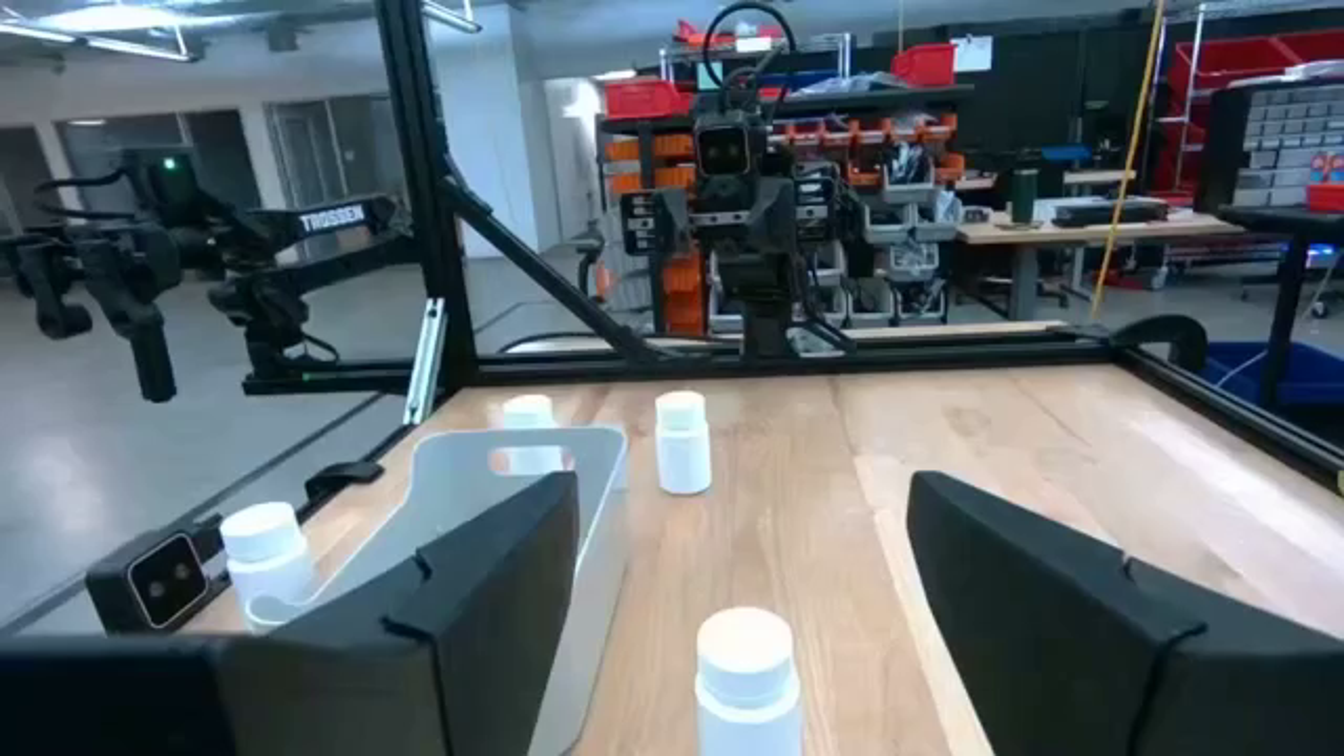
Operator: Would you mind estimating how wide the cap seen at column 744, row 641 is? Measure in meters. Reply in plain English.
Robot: The true width of the cap seen at column 744, row 641 is 0.034 meters.
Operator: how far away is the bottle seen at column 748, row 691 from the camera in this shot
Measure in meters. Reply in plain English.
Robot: The bottle seen at column 748, row 691 is at a depth of 0.239 meters.
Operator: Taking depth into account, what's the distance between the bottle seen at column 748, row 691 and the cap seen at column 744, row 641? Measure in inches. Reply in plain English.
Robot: Straight-line distance, the bottle seen at column 748, row 691 to the cap seen at column 744, row 641: 0.7 inches.
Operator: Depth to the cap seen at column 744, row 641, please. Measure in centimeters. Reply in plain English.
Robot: From the viewpoint of this photo, the cap seen at column 744, row 641 is 24.9 centimeters away.
